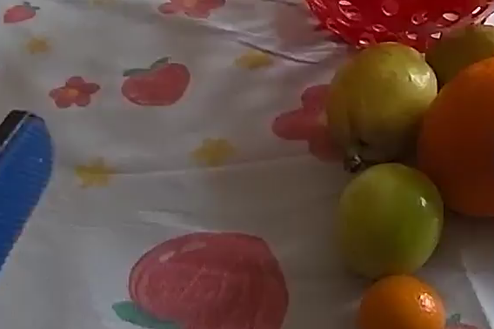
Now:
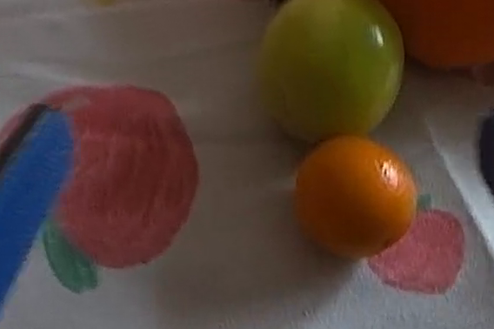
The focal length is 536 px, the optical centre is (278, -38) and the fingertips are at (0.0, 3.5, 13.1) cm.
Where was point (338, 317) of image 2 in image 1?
out of view
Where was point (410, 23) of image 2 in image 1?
[451, 187]
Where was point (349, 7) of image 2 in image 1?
[401, 183]
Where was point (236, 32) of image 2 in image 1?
[319, 188]
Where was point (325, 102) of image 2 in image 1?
[382, 253]
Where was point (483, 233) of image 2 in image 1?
out of view
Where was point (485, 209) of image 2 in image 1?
out of view
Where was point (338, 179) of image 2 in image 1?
[388, 306]
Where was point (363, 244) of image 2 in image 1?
out of view
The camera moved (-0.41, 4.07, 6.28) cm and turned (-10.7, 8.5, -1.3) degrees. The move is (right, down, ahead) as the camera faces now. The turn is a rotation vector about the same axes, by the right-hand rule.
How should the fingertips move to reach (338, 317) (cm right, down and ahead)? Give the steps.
Same point in image 1: out of view, so can't triangulate
Estimated depth: about 13.3 cm
Right of the camera: about 1.8 cm
Down from the camera: about 10.5 cm
Offset = (right, down, depth) - fingertips = (1.8, 10.5, 13.3) - (0.0, 3.5, 13.1) = (1.8, 7.0, 0.2) cm
Between the fingers? no
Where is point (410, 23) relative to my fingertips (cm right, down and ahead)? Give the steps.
Same point in image 1: (451, 187)
Lens distortion: too large to triangulate
Estimated depth: about 18.7 cm
Right of the camera = (x - centre x) * depth / focal length = (410 - 278) * 18.7 / 536 = 4.6 cm
Down from the camera = (y - centre y) * depth / focal length = (23 - (-38)) * 18.7 / 536 = 2.1 cm
Offset = (right, down, depth) - fingertips = (4.6, 2.1, 18.7) - (0.0, 3.5, 13.1) = (4.6, -1.4, 5.6) cm
Between the fingers? no
